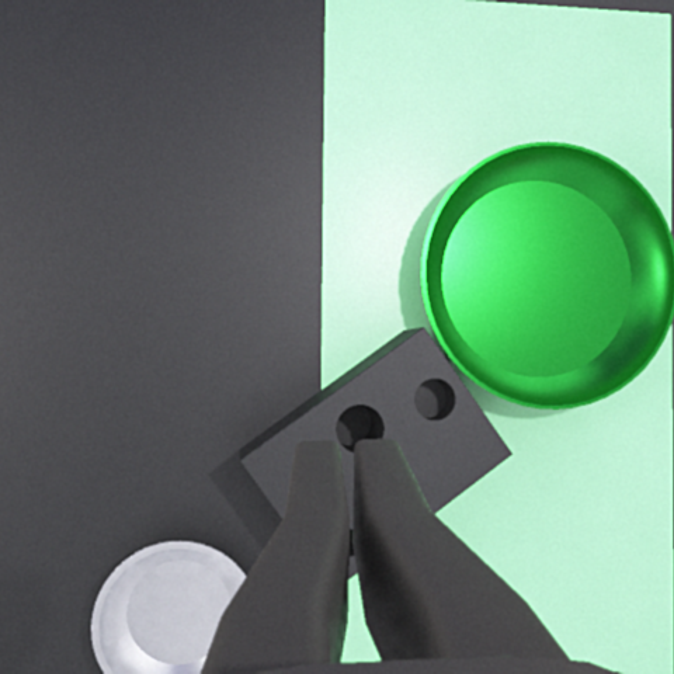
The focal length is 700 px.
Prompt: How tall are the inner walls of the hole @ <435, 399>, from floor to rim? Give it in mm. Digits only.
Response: 17

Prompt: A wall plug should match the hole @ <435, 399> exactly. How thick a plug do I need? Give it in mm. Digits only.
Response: 22

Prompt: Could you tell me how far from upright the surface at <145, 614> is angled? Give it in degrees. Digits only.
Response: 90

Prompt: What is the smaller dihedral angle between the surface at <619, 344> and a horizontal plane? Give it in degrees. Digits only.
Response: 35

